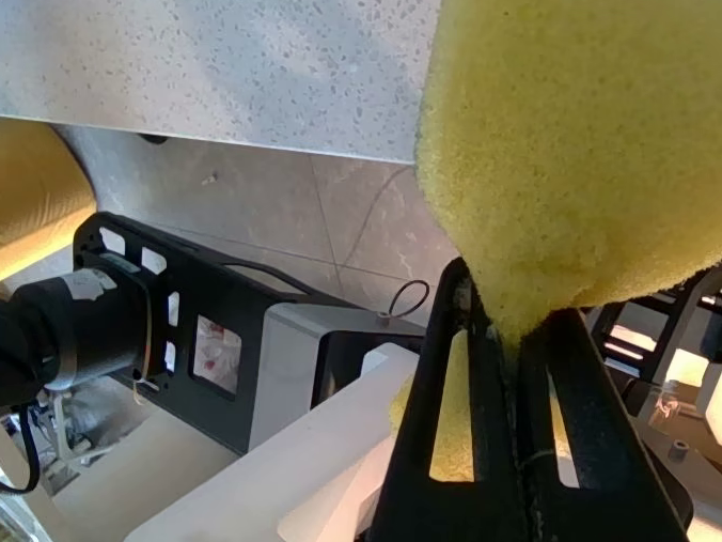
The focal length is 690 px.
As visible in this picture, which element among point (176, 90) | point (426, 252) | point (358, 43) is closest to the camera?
point (358, 43)

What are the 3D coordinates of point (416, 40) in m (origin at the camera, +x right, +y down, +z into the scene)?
(0.026, -0.104, 0.316)

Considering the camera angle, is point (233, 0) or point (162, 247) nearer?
point (233, 0)

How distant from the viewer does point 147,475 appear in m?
1.772

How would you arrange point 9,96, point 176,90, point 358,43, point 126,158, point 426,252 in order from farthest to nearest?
1. point 126,158
2. point 426,252
3. point 9,96
4. point 176,90
5. point 358,43

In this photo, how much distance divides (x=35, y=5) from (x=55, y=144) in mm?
1864

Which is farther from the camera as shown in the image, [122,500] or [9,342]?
[122,500]

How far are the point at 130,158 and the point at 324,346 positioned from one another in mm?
1743

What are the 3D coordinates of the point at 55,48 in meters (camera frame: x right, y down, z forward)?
(-0.199, -0.146, 0.483)

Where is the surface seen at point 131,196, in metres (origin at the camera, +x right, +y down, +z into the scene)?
(-0.675, -0.220, 2.150)

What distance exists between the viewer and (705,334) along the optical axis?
1.050 metres

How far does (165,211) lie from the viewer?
2.076 meters

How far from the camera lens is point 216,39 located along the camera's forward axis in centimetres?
39.1

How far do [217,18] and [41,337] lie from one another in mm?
273

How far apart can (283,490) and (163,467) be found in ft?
5.280

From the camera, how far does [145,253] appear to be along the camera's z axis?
58.5 centimetres

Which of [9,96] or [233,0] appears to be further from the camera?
[9,96]

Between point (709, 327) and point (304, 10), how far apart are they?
942 mm

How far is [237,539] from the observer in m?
0.289

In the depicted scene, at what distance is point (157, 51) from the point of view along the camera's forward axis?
425 mm

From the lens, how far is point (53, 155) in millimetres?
2176

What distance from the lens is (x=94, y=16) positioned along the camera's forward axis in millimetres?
443

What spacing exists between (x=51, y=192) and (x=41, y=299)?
1767 millimetres
